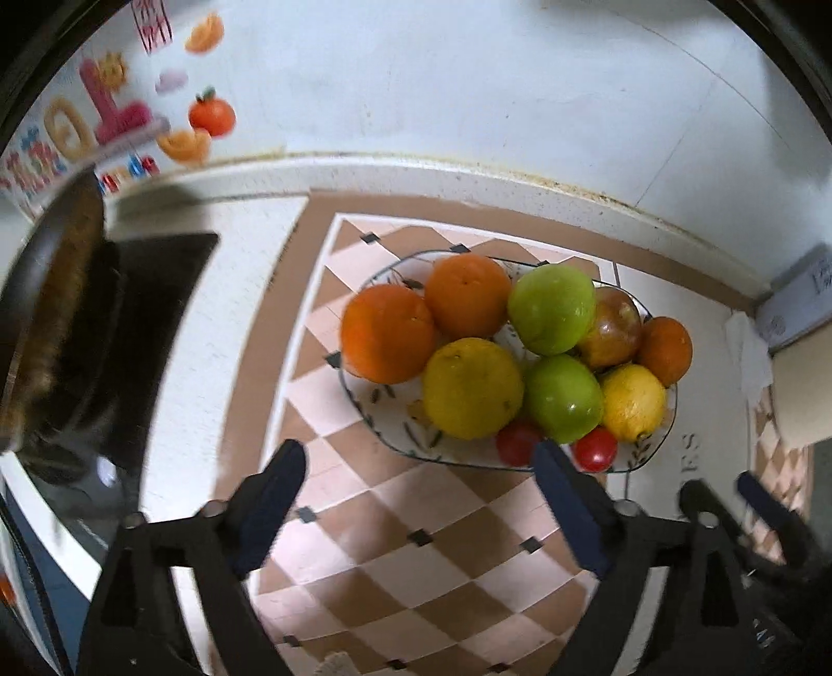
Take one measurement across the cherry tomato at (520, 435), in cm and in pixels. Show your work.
Actual span ≈ 2.9 cm
Endpoints: (505, 463), (529, 420)
Span in pixels = √((529 - 505)² + (463 - 420)²) = 49 px
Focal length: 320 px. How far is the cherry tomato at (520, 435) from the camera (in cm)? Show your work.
Depth = focal length · actual span / span in pixels = 320 · 2.9 / 49 = 18.9 cm
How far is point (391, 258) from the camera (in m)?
0.27
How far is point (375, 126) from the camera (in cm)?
22.6
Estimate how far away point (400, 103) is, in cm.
20.1
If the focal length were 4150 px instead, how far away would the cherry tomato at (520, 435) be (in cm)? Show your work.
Depth = focal length · actual span / span in pixels = 4150 · 2.9 / 49 = 245.6 cm
